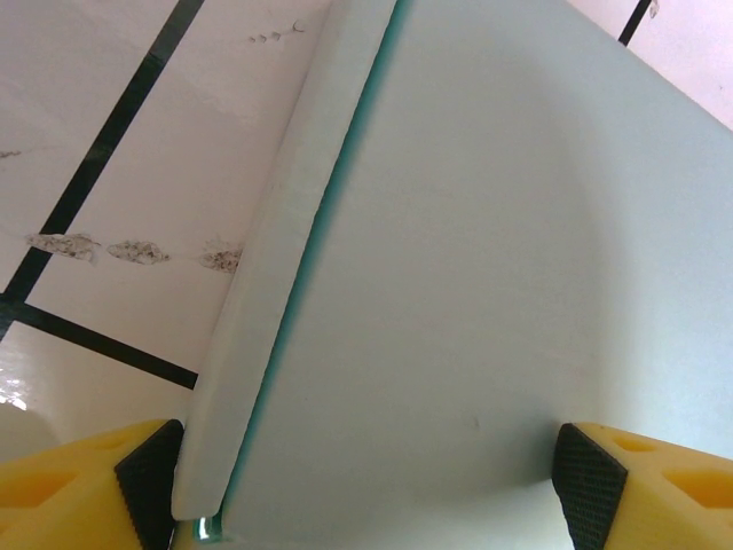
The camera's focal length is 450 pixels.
What distance is there between the surface at (87, 430) and the box @ (493, 251)?
Options: 17.0 cm | 9.6 cm
9.6 cm
Determine whether the box @ (493, 251) is positioned at a distance of less than 20 cm from the camera.
Options: Yes | No
Yes
Pick the farther one: the surface at (310, 328) or the surface at (653, 369).
Options: the surface at (653, 369) | the surface at (310, 328)
the surface at (653, 369)
I need to know: is the surface at (488, 104) over 5 cm from the camera?
Options: No | Yes
Yes
Estimate the real-world distance between the surface at (310, 328) and the surface at (37, 31).
Options: 7.6 cm | 11.7 cm
7.6 cm
